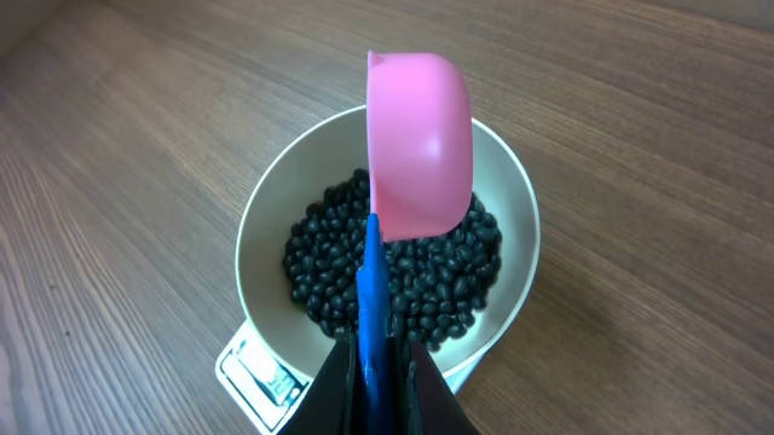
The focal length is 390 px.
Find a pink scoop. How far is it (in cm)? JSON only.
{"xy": [417, 103], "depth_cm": 12.6}
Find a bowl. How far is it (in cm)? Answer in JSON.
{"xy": [318, 161], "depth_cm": 26.5}
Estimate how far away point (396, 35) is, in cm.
41.2
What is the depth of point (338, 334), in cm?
24.1
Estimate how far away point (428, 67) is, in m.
0.13
